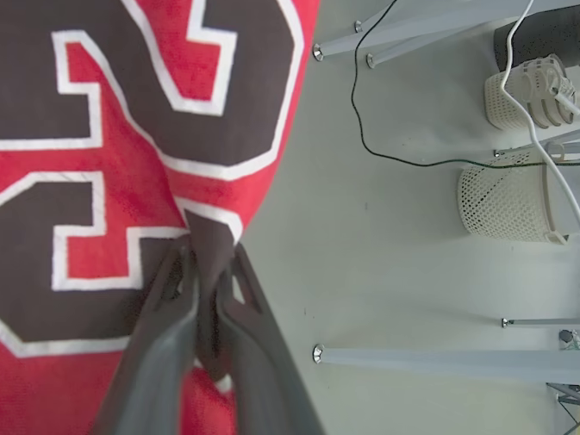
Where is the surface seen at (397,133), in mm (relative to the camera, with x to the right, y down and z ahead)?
(304, -245, 1329)

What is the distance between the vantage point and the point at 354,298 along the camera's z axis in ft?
3.679

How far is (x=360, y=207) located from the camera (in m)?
1.171

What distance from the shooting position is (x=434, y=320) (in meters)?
1.402

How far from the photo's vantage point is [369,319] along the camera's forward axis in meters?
1.163

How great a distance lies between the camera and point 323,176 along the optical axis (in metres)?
1.069

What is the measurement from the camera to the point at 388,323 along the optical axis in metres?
1.220

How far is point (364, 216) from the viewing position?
3.869 feet

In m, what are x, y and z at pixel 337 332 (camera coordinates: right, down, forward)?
(0.107, 0.277, 1.069)

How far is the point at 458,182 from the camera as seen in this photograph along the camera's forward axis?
1.576 metres

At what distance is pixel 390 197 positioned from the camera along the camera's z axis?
1.275 meters
